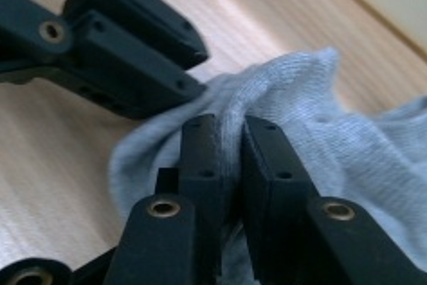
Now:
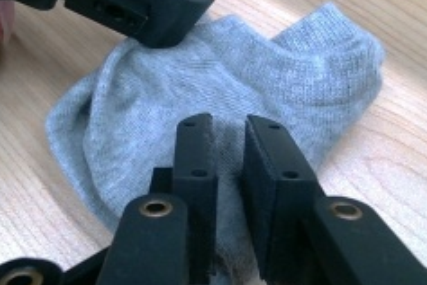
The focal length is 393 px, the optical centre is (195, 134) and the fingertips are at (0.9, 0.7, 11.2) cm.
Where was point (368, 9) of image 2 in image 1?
[376, 73]
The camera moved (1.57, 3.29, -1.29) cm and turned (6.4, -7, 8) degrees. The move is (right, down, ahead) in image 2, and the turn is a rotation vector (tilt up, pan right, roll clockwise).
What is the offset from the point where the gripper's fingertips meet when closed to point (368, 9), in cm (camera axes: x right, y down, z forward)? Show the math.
Same point in image 1: (376, 73)
Lens distortion: small
With the camera's turn undone = (376, 73) rotated by (-6.4, 7, -8) degrees = (427, 86)
Shift in y = 86 − 9 = 77 px
Pixels from centre = 86 − 134 = -48 px
Depth = (focal length × move down − pixels from centre × move ahead) ÷ shift = (393 × 3.29 − (-48) × (-1.29)) ÷ 77 = (1292.97 − 61.92) ÷ 77 = 1231.05 ÷ 77 = 16.0 cm
Right of the camera = (x − centre x) × depth ÷ focal length = (368 − 195) × 16.0 ÷ 393 = 7.0 cm
Down from the camera = (y − centre y) × depth ÷ focal length = (9 − 134) × 16.0 ÷ 393 = -5.1 cm
Offset = (right, down, depth) − fingertips = (7.0, -5.1, 16.0) − (0.9, 0.7, 11.2) = (6.1, -5.8, 4.8) cm
Between the fingers? no
